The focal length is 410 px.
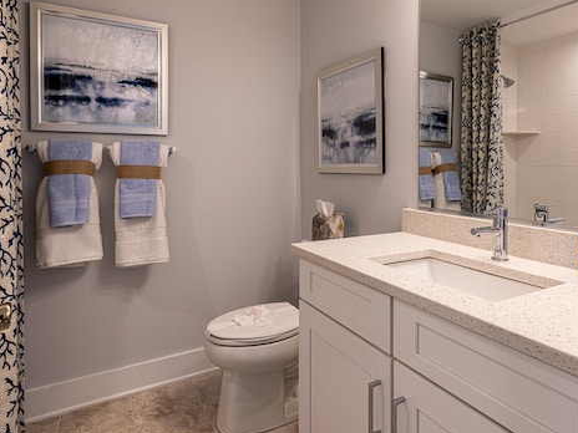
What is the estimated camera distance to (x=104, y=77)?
7.05 ft

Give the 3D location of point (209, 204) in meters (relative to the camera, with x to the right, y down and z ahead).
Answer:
(-0.47, -0.07, 2.46)

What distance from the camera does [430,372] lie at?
0.91 metres

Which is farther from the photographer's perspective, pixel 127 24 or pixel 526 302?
pixel 127 24

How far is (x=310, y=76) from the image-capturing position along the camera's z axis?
2570 millimetres

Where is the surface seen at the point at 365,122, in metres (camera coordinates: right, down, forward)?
(0.39, -0.48, 2.07)

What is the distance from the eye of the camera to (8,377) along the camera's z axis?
61.6 inches

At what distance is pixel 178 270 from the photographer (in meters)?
2.40

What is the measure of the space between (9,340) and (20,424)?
640mm

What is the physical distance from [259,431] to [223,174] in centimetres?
141

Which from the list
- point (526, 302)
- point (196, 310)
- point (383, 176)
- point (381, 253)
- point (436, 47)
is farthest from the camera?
point (196, 310)

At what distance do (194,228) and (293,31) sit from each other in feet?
4.60

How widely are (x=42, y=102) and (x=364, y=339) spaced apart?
1.87 meters

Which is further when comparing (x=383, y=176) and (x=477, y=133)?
(x=383, y=176)

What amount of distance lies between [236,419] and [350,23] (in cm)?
205

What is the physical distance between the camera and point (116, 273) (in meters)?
2.25

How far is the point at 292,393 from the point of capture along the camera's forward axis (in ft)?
6.74

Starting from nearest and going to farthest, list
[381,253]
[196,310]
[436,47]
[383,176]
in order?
1. [381,253]
2. [436,47]
3. [383,176]
4. [196,310]

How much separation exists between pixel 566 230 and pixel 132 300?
207 cm

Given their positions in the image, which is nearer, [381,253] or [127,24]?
[381,253]

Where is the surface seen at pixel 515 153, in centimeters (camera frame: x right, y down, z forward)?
(78, -22, 138)

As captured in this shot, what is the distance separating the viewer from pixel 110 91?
2.17m

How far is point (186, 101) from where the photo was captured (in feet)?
7.74
